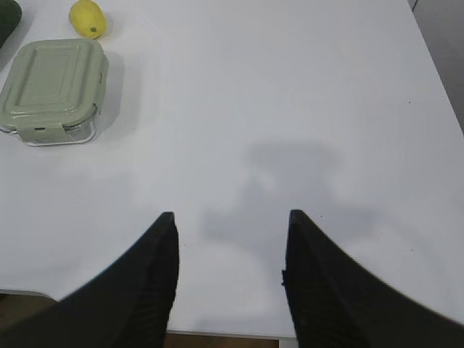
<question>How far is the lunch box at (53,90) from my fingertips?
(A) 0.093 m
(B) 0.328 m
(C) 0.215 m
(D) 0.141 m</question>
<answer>B</answer>
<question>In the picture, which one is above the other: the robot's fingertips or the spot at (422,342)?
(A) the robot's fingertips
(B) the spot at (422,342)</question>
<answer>A</answer>
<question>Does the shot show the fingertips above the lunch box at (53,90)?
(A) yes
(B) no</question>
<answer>B</answer>
